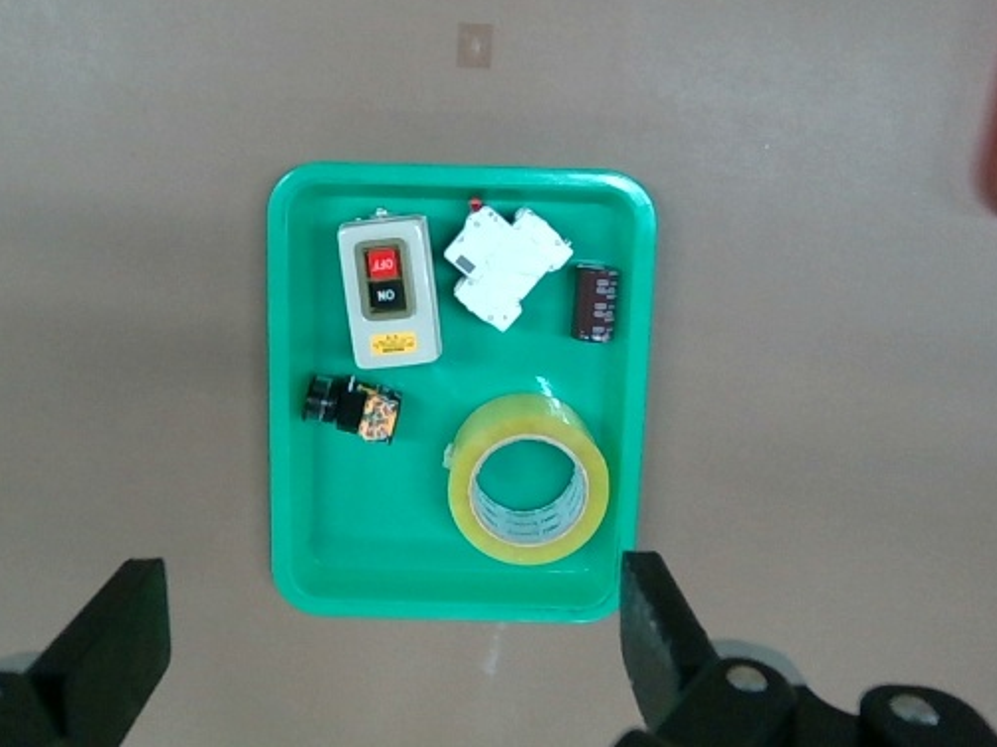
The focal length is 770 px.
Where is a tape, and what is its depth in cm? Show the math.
Position in the image: (522, 537)
Opposite edges: (527, 395), (527, 563)
Apparent span = 563 - 395 = 168 px
True span ~ 11.7 cm
Depth = focal length * true span / apparent span = 770 * 11.7 / 168 = 53.6 cm
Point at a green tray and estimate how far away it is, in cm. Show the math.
Position in the image: (367, 539)
Opposite edges: (450, 616), (463, 167)
Apparent span = sqrt((463 - 450)**2 + (616 - 167)**2) = 449 px
True span ~ 33.3 cm
Depth = focal length * true span / apparent span = 770 * 33.3 / 449 = 57.1 cm
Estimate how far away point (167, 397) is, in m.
0.572
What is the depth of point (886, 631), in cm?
59.3
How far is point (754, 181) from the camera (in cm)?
53.8
